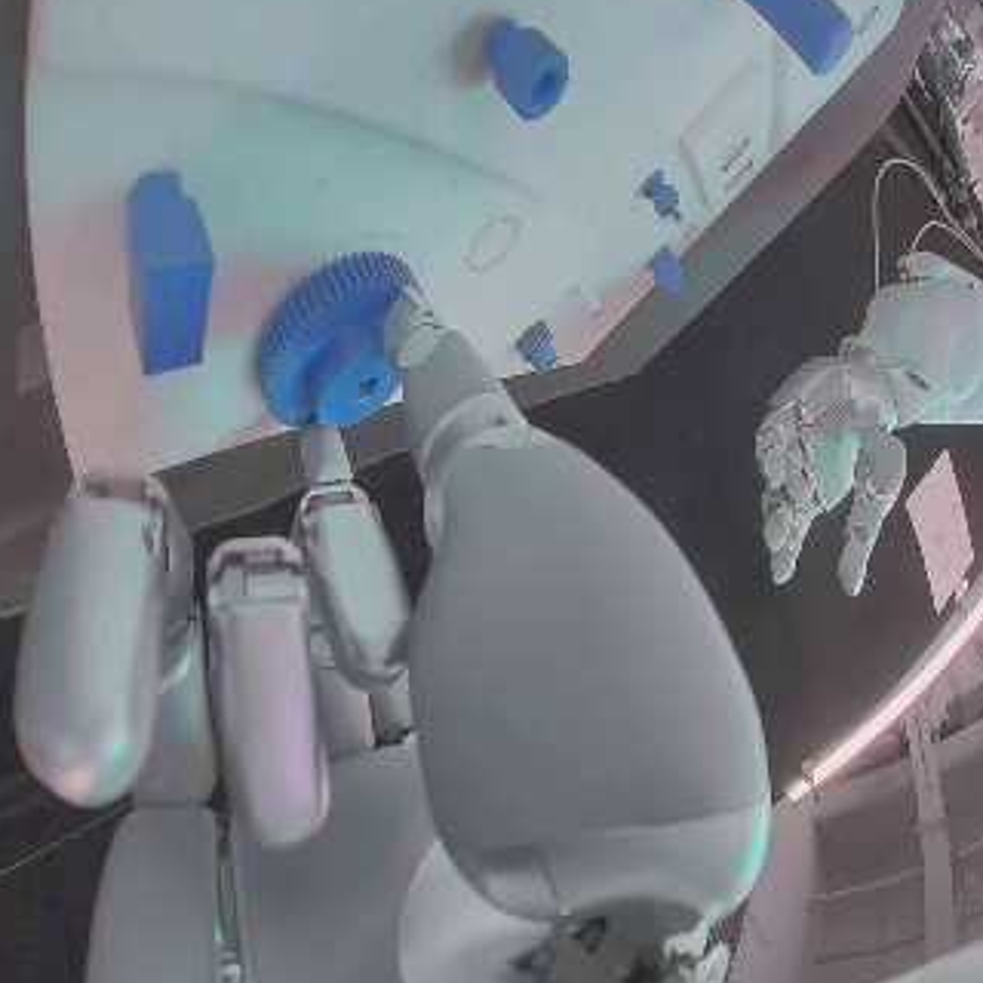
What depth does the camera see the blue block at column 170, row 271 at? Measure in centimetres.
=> ~5.5 cm
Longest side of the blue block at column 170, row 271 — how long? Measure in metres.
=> ~0.031 m
